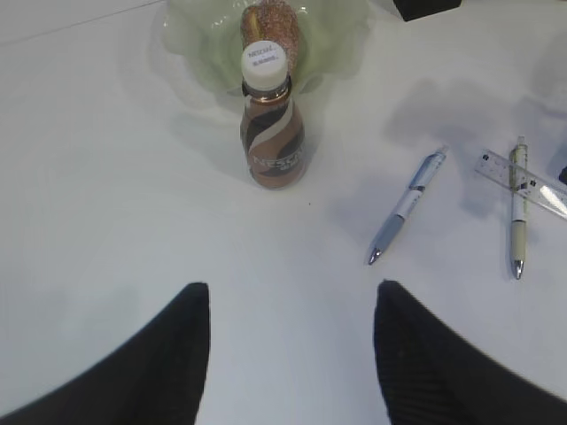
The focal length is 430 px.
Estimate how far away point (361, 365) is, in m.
0.369
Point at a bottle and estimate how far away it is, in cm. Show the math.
Pixel: (272, 132)
Edge pixels: (243, 115), (300, 114)
Size in the image = √((300 − 243)² + (115 − 114)²) = 57 px
True size ≈ 4.7 cm
Distance = focal length × true size / size in the image = 430 × 4.7 / 57 = 35.5 cm
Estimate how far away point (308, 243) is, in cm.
41.3
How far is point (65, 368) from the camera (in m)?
0.379
